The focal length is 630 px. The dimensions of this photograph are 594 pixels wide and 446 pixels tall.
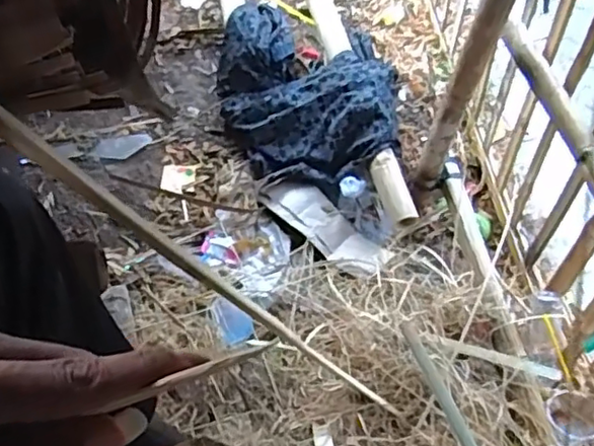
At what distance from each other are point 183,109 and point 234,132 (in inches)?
5.91

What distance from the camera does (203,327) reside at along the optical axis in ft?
3.763

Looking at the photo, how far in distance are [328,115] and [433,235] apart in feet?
1.128

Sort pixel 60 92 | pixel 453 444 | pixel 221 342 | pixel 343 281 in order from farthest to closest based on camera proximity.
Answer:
1. pixel 343 281
2. pixel 221 342
3. pixel 453 444
4. pixel 60 92

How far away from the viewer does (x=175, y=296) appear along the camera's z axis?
1217mm

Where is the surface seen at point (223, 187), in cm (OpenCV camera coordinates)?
(-16.0, -7.8, 136.5)

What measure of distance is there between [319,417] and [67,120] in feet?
2.785

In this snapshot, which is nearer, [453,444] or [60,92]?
[60,92]

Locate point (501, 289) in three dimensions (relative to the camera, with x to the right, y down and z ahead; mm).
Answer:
(376, 123, 1186)

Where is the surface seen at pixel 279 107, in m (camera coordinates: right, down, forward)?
(-0.039, -0.249, 1.372)

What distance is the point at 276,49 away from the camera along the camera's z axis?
4.668 feet

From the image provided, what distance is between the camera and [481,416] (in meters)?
1.065

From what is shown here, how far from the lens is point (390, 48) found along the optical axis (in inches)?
62.97

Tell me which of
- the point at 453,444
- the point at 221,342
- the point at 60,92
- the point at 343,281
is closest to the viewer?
the point at 60,92

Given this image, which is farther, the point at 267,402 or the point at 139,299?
the point at 139,299

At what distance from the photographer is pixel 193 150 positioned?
4.716 feet

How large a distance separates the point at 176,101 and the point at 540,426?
1042 mm

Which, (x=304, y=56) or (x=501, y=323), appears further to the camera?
(x=304, y=56)

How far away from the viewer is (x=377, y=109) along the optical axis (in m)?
1.316

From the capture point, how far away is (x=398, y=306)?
1170mm

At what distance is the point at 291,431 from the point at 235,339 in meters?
0.198

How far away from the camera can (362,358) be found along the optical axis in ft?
3.705

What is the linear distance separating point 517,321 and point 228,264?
0.553 metres
